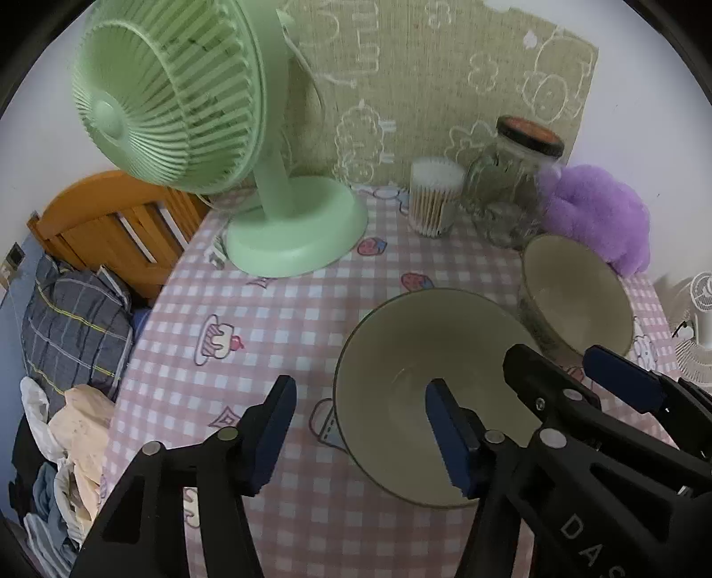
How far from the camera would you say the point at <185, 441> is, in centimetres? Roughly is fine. 18 cm from the camera.
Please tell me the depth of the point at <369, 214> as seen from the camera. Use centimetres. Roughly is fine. I'd say 31 cm.
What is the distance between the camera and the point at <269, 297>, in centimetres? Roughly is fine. The point at <269, 297> sits about 25 cm away.
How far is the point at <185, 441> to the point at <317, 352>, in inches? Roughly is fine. Somewhere around 6 in.
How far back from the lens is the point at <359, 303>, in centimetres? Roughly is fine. 25 cm or so.
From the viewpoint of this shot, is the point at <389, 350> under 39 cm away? Yes
